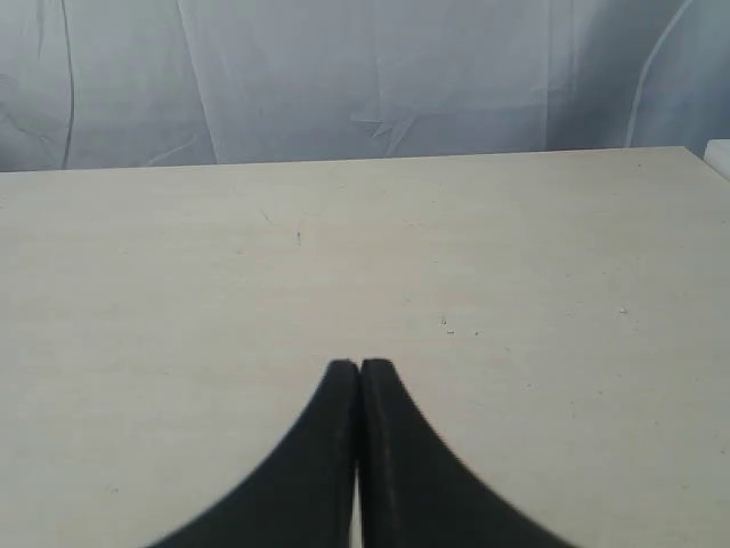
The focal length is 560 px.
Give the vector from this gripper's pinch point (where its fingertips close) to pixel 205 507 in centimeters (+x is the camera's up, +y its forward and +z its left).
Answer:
(-10.0, 17.1, 8.0)

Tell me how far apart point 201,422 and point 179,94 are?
21.86 inches

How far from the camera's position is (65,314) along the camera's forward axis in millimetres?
435

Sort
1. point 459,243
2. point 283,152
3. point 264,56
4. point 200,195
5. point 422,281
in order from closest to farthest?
point 422,281
point 459,243
point 200,195
point 264,56
point 283,152

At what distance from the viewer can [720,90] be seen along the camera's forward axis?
0.746 metres

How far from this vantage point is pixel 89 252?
0.512m

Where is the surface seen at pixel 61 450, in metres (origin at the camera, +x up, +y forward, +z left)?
(-0.115, 0.326, 0.174)

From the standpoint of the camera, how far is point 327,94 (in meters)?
0.760

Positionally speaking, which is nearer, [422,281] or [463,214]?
[422,281]

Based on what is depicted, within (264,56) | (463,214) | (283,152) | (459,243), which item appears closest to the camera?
(459,243)

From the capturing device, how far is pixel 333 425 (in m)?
0.088

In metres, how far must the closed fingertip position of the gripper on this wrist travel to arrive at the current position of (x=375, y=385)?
0.019

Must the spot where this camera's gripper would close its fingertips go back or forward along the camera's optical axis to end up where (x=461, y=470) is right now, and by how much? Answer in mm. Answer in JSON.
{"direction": "back", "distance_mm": 43}

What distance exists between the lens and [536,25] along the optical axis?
0.705m

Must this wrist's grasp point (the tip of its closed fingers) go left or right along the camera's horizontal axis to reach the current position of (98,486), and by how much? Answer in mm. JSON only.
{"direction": "left", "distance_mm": 141}

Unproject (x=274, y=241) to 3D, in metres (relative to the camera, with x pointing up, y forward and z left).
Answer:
(0.008, 0.515, 0.082)

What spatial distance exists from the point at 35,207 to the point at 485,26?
0.560m

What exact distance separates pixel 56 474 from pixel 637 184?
0.557m

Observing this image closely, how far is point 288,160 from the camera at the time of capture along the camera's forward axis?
0.813m

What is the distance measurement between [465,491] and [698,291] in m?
0.426

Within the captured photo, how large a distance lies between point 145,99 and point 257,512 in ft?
2.634

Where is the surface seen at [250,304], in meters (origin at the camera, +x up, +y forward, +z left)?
(-0.041, 0.434, 0.088)

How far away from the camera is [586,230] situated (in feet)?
1.663

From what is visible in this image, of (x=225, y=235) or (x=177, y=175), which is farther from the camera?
(x=177, y=175)

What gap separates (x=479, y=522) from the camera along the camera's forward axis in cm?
6.4

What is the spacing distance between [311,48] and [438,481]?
718mm

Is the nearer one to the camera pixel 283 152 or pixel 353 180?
pixel 353 180
